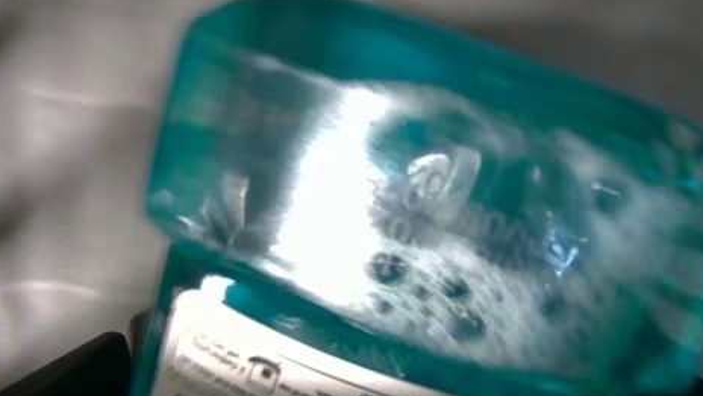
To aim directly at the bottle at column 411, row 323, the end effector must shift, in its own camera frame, up.
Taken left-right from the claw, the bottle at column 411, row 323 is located 0.6 cm to the right.
